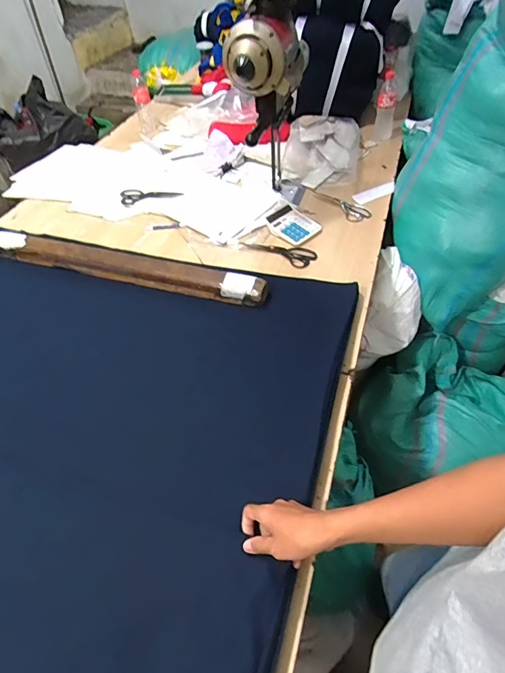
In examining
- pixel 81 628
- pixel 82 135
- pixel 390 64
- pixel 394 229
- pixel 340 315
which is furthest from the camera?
pixel 82 135

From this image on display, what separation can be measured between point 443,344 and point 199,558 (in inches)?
41.97

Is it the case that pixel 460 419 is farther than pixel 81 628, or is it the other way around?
pixel 460 419

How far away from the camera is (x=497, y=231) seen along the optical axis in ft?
3.504

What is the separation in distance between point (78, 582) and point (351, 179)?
1255 millimetres

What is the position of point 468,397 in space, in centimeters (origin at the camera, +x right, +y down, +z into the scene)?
(70.8, 19.9, 132.8)

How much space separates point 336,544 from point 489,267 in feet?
3.149

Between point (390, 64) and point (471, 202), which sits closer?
point (471, 202)

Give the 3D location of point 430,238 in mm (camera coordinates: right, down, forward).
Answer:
(501, -276, 1140)

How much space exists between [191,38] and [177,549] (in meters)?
2.737

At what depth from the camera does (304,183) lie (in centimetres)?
132.8

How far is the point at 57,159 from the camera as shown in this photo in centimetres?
153.8

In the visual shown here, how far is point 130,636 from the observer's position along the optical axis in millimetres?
562

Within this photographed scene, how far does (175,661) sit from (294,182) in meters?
1.250

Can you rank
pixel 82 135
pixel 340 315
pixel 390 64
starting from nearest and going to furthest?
pixel 340 315
pixel 390 64
pixel 82 135

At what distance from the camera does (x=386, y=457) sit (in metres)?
1.248

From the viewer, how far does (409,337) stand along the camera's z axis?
1179mm

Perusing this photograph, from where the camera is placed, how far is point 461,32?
166.3 cm

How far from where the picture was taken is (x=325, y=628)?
0.967m

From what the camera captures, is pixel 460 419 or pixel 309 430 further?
pixel 460 419

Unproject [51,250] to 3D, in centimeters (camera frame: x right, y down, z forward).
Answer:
(-52.3, -22.3, 105.0)

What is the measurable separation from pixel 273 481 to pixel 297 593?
0.168 m

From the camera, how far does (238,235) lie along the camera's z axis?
1182mm
